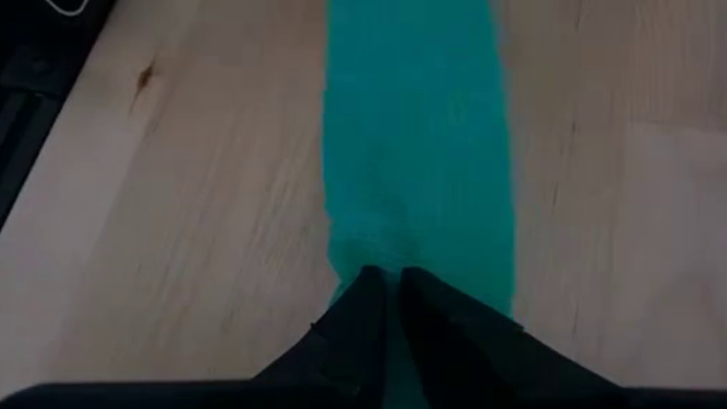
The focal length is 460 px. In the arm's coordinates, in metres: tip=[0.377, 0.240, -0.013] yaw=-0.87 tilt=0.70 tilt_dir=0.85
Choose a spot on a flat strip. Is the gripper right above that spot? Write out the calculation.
Flat strip: pixel (420, 246)
Where the gripper would land: (403, 291)
Gap right in the image ≈ 0.004 m
Gap up in the image ≈ 0.008 m
Image right, in the arm's axes = (cos(yaw), sin(yaw)) = (cos(-0.87), sin(-0.87)) = (0.645, -0.764)
Image up, in the arm's axes = (-sin(yaw), cos(yaw)) = (0.764, 0.645)
Move = gap right * image right + gap up * image up = 0.004 * (0.645, -0.764) + 0.008 * (0.764, 0.645) = (0.009, 0.002) m
New position = tip + move = (0.377, 0.240) + (0.009, 0.002) = (0.386, 0.242) m
Length of the move = sqrt(0.009^2 + 0.002^2) = 0.009 m
Lined up (within 0.02 m)? 0.009 < 0.02, so yes
